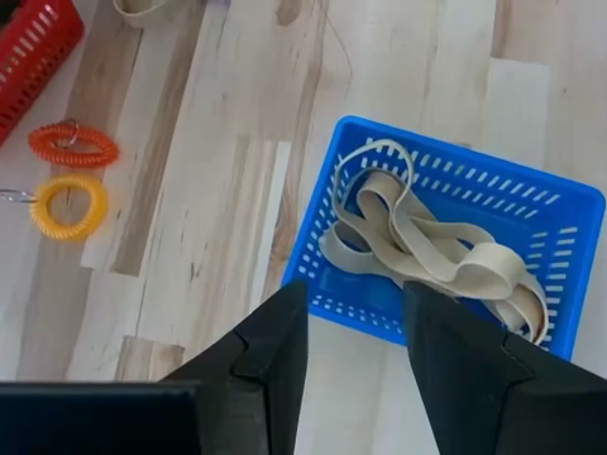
1. Of two statements, 'the yellow coil seen at column 57, row 231 is left of the centre' and 'the yellow coil seen at column 57, row 231 is right of the centre', which is true, the first or the second?
the first
2. In a list sorted by decreasing x-coordinate, would an object exactly at the image centre come before or after the orange coil seen at column 68, row 133?
before
